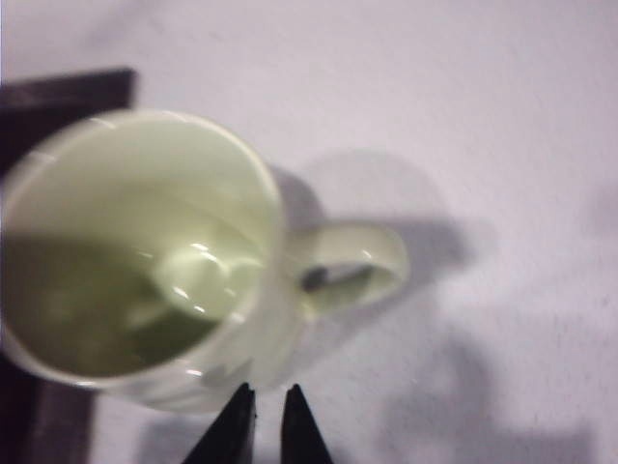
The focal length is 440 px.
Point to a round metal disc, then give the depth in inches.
not in frame
How far does the camera sit from the point at (x=510, y=417)? (Unit: inches) Number only.
7.1
Can the camera see the mug right now?
yep
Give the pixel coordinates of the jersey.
not in the image
